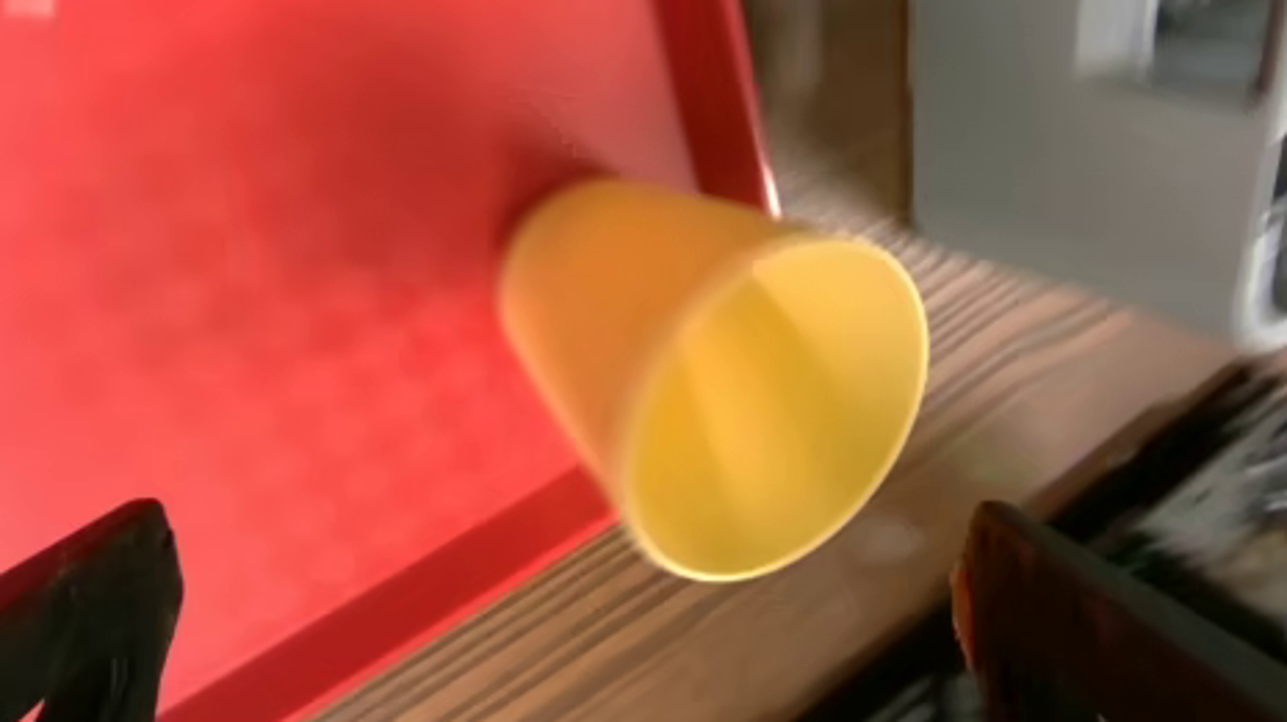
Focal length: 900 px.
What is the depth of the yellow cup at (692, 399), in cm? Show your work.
True size ≈ 6.7 cm
Opposite edges: (646, 552), (749, 211)
Size in pixels = √((749 − 646)² + (552 − 211)²) = 356 px
Depth = focal length × true size ÷ size in pixels = 900 × 6.7 ÷ 356 = 16.9 cm
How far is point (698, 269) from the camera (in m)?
0.16
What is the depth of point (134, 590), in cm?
8.6
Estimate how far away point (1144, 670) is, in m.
0.07
